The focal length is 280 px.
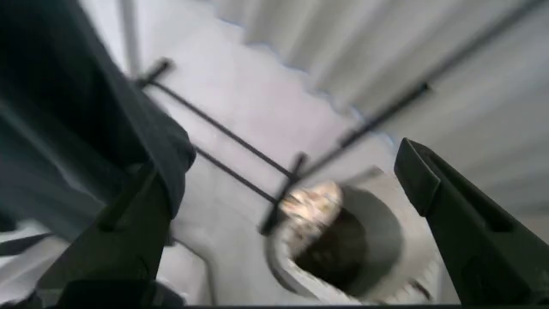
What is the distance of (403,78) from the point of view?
1.213 metres

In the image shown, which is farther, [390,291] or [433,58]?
[433,58]

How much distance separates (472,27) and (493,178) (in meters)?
0.857

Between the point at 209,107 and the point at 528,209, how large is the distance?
4.831 ft

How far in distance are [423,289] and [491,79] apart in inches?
33.66

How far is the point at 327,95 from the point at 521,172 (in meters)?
1.015

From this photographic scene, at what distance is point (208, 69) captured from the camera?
125.8 cm

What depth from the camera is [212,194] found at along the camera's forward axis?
41.03 inches

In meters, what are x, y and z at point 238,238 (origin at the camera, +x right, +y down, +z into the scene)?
(-0.124, 0.314, 1.018)

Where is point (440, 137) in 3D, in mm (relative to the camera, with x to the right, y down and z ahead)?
(819, -74, 1336)

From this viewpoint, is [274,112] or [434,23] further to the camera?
[274,112]

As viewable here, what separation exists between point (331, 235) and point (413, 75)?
30.25 inches

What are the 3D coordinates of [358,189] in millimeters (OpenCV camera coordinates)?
(288, 122, 929)

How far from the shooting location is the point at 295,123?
52.30 inches

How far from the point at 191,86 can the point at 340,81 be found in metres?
0.703

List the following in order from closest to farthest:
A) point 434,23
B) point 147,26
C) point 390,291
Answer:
point 390,291 → point 434,23 → point 147,26

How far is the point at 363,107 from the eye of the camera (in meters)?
1.440

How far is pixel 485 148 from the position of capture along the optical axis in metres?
1.277

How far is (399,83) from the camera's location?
1.238 metres

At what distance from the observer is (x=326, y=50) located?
127.2cm

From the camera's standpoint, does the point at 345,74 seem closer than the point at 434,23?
No

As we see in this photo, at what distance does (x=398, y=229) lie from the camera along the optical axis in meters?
0.943

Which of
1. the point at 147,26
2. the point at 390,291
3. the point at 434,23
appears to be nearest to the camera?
the point at 390,291
